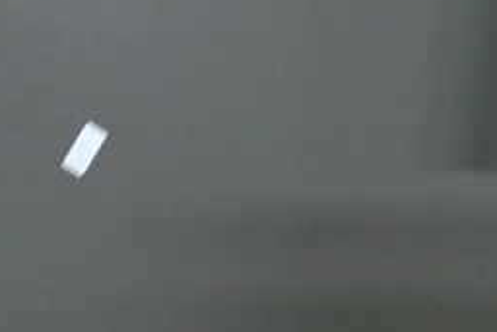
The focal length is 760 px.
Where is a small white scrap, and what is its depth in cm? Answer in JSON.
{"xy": [88, 144], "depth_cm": 56.8}
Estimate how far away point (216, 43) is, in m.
0.562
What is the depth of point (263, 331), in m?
0.592
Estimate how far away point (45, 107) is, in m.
0.563
